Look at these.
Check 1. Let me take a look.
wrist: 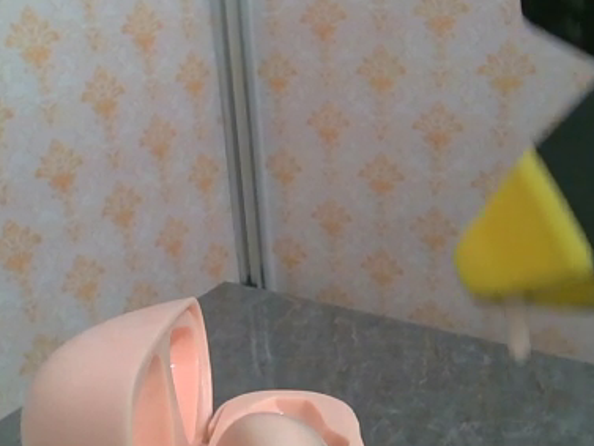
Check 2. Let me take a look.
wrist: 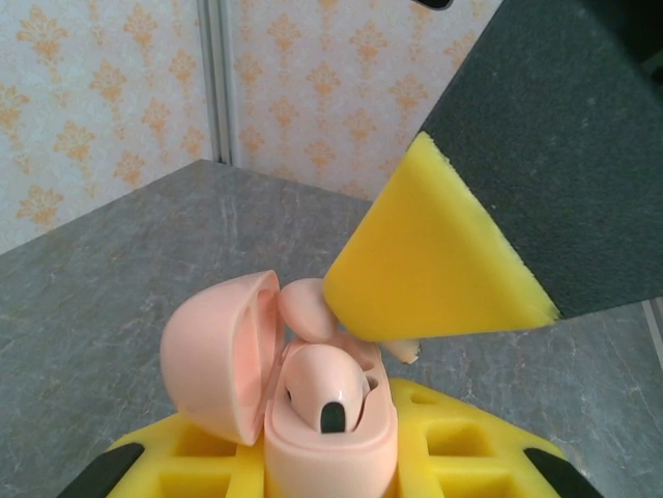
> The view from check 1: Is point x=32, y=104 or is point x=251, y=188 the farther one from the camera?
Point x=251, y=188 is deeper.
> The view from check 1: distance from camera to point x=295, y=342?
Somewhere near 27.7 in.
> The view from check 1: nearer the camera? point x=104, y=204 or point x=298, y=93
Point x=104, y=204 is nearer the lens.
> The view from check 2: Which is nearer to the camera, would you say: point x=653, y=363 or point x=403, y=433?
Point x=403, y=433.
